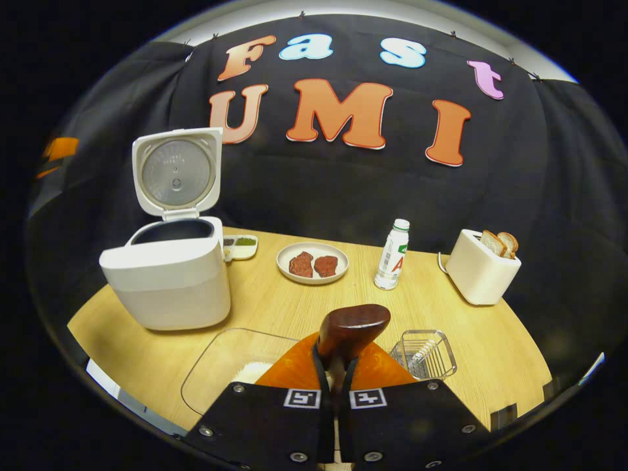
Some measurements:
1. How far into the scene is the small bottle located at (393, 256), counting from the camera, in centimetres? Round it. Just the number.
46
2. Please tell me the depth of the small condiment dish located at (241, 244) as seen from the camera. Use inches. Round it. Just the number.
27
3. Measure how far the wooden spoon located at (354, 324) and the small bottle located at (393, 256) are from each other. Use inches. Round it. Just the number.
16
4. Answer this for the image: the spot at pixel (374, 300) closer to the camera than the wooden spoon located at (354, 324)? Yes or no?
No.
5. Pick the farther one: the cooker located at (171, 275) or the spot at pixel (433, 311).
spot at pixel (433, 311)
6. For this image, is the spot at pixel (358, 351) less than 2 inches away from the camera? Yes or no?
No.
